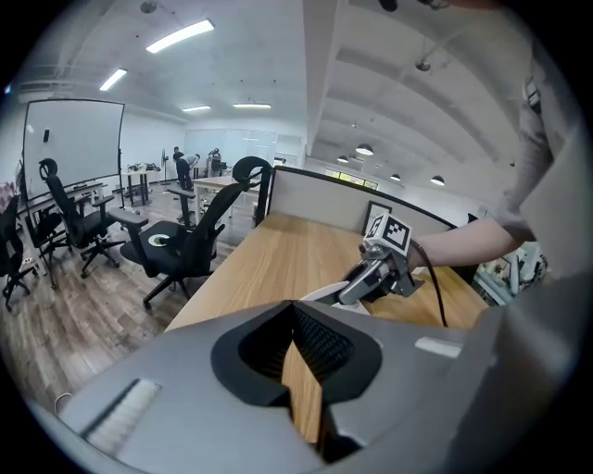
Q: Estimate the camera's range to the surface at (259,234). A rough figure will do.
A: 50 centimetres
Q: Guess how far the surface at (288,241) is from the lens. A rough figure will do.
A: 50 centimetres
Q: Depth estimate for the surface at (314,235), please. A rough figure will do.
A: 61 centimetres
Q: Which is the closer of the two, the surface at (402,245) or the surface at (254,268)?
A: The surface at (402,245)
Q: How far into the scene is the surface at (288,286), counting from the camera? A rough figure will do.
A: 31 centimetres
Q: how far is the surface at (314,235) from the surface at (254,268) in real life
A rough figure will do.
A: 34 centimetres
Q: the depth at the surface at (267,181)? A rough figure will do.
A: 79 centimetres
